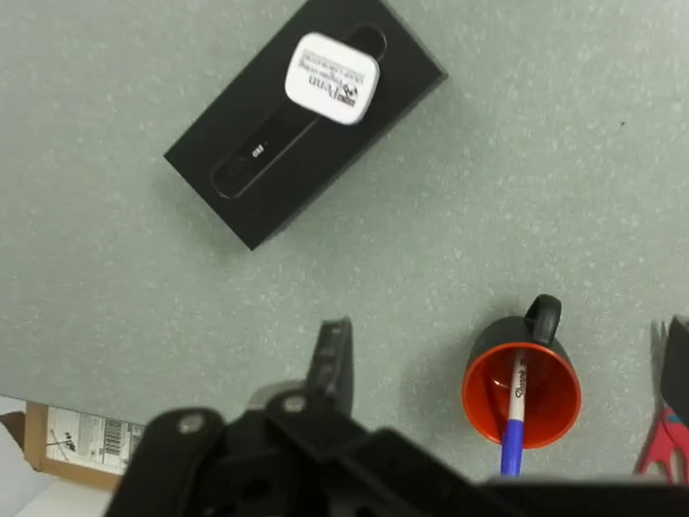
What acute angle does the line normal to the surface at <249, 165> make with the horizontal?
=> roughly 86 deg
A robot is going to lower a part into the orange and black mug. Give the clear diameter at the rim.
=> roughly 8.3 cm
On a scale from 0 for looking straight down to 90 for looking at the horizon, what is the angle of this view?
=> roughly 21 deg
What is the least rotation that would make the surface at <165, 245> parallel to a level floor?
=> roughly 0 deg
